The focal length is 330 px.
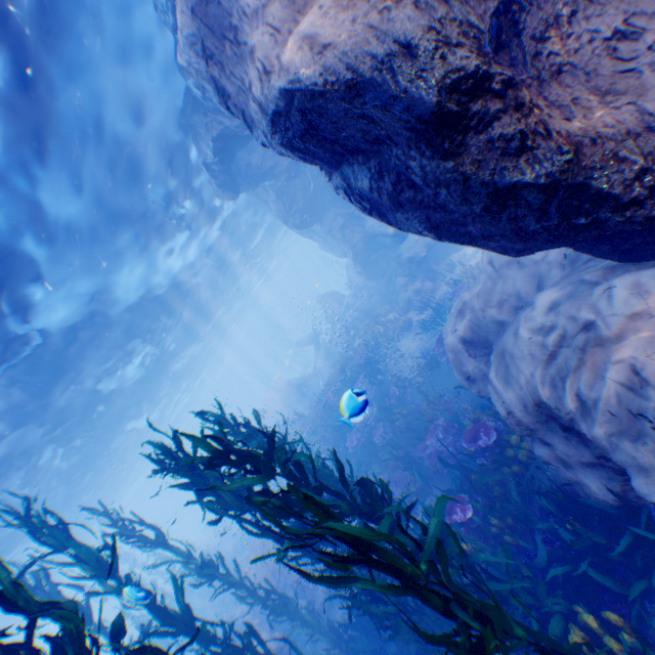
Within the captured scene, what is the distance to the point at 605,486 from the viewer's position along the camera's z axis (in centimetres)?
409

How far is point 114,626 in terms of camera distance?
316 cm

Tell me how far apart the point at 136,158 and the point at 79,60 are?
3.25m

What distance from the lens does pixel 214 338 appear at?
3828 cm

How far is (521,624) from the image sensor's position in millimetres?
2967

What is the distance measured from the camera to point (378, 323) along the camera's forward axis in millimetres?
20328

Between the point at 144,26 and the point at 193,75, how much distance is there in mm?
5151

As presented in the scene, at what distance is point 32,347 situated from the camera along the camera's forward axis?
10.6 m

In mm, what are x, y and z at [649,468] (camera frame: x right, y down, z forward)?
(2843, 1243, 2893)

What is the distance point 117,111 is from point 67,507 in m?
27.5

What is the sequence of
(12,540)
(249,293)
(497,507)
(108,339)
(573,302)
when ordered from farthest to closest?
(249,293)
(12,540)
(108,339)
(497,507)
(573,302)

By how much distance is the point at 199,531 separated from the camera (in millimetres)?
60094

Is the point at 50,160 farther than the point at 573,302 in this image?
Yes

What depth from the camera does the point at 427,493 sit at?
33.0 feet

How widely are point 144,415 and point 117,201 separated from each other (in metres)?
24.0

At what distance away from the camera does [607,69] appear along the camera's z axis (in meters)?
2.87

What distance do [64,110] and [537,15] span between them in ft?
29.6

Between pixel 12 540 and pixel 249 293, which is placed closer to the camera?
pixel 12 540

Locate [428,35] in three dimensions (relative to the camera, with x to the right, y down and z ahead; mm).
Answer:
(758, -2196, 2461)

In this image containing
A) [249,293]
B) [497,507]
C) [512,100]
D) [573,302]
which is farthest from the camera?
[249,293]

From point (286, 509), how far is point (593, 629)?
14.0ft

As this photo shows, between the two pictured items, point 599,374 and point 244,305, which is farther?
point 244,305

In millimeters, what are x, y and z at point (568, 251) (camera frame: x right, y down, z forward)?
(4056, -1283, 5512)
